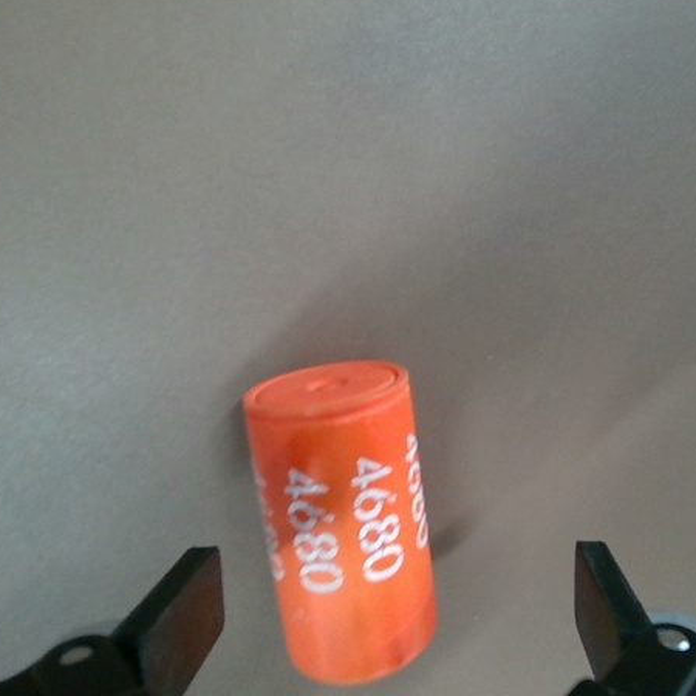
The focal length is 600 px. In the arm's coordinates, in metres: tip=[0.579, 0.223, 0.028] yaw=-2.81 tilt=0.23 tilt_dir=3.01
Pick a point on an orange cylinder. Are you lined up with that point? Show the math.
Orange cylinder: pixel (347, 518)
Where the gripper would land: (401, 557)
Gap right in the picture ≈ -0.015 m
Gap up in the picture ≈ 0.016 m
Picture right, in the arm's axes = (cos(yaw), sin(yaw)) = (cos(-2.81), sin(-2.81)) = (-0.946, -0.326)
Picture up, in the arm's axes = (-sin(yaw), cos(yaw)) = (0.326, -0.946)
Move = gap right · picture right + gap up · picture up = -0.015 · (-0.946, -0.326) + 0.016 · (0.326, -0.946) = (0.019, -0.010) m
Goal = tip + move = (0.579, 0.223) + (0.019, -0.010) = (0.598, 0.213) m
Length of the move = √(0.019² + (-0.010)²) = 0.021 m
Lined up (within 0.02 m)? 0.021 ≥ 0.02, so no
